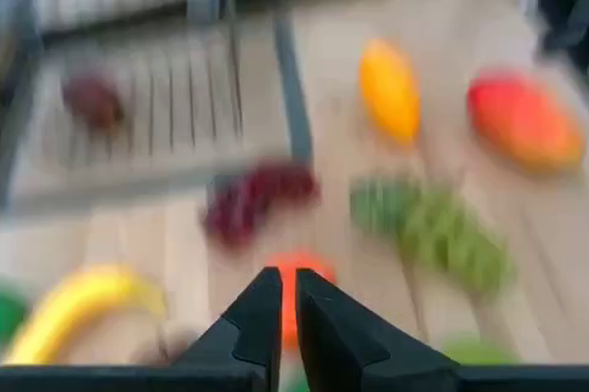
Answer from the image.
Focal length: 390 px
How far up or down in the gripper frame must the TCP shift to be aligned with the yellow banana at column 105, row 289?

down by 135 millimeters

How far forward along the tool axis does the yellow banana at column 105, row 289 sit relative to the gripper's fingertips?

237 millimeters

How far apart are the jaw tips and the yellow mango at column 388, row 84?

363 millimeters

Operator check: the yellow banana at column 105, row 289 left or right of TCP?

left

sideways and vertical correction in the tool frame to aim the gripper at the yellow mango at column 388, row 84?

right by 132 millimeters, then up by 51 millimeters

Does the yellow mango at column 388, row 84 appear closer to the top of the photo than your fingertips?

yes

